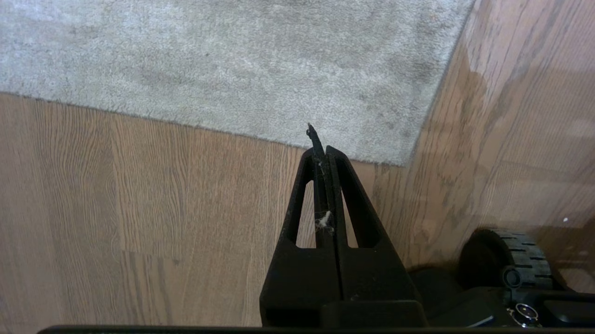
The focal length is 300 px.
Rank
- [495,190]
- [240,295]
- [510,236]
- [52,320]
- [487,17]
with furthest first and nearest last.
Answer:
[52,320] → [240,295] → [495,190] → [510,236] → [487,17]

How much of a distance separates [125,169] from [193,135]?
0.15 m

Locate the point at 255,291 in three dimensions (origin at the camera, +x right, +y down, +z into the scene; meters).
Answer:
(-0.088, 0.249, 0.628)

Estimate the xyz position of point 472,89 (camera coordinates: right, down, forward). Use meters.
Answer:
(0.263, -0.126, 0.451)

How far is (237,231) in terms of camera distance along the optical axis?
56.5cm

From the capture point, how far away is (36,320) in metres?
0.71

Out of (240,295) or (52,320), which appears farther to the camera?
(52,320)

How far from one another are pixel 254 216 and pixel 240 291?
0.19 m

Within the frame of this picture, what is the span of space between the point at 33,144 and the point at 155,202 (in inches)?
8.89

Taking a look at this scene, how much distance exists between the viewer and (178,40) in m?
0.43

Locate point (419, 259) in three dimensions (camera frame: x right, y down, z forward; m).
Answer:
(0.237, 0.168, 0.583)

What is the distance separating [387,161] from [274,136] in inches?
7.29

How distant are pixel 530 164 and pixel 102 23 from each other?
69.5 centimetres

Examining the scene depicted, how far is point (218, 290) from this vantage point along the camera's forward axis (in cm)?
63.2

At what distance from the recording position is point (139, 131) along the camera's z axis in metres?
0.49

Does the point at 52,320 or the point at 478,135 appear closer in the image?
the point at 478,135

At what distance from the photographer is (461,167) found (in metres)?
0.50

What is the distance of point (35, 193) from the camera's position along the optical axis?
1.859 ft

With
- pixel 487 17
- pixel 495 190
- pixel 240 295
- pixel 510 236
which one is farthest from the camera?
pixel 240 295

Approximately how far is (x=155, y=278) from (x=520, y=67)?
2.475ft

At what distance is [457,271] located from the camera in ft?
1.93

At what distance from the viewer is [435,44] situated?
1.365 feet

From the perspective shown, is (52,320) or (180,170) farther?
(52,320)
